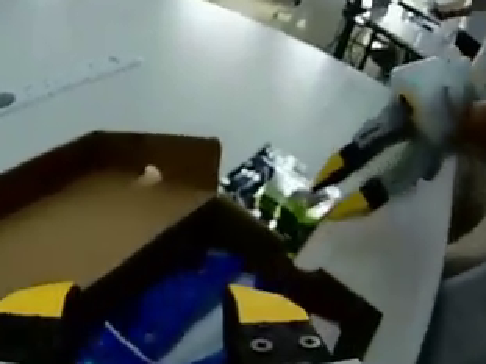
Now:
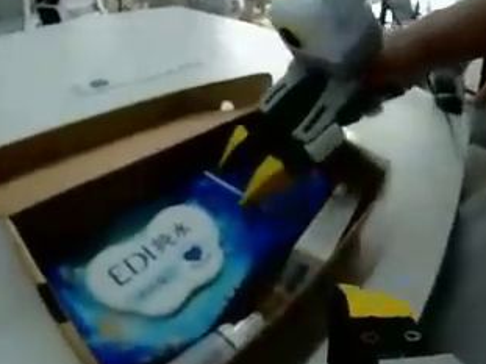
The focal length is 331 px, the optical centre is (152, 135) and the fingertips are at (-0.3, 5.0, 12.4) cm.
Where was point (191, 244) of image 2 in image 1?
out of view
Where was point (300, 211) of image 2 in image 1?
out of view
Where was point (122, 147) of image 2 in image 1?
[15, 240]
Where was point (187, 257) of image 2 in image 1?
out of view
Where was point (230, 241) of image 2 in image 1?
out of view
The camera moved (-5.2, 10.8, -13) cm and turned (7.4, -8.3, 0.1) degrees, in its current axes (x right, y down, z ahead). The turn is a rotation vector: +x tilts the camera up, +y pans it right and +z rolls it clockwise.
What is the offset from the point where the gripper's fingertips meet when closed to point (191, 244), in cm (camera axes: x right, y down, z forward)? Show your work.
Match in image 1: out of view, so can't triangulate
Depth by eye ≈ 24.6 cm
Right of the camera ≈ 3.1 cm
Down from the camera ≈ 8.4 cm
From the fingertips = (right, down, depth) - fingertips = (3.1, 8.4, 24.6) - (-0.3, 5.0, 12.4) = (3.4, 3.4, 12.2) cm
If I closed now, would that point be between the fingertips? no
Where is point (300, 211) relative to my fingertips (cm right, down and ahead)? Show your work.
Match in image 1: out of view, so can't triangulate
Depth by eye ≈ 26.5 cm
Right of the camera ≈ 13.1 cm
Down from the camera ≈ 6.7 cm
From the fingertips = (right, down, depth) - fingertips = (13.1, 6.7, 26.5) - (-0.3, 5.0, 12.4) = (13.4, 1.7, 14.1) cm
If I closed now, would that point be between the fingertips? no
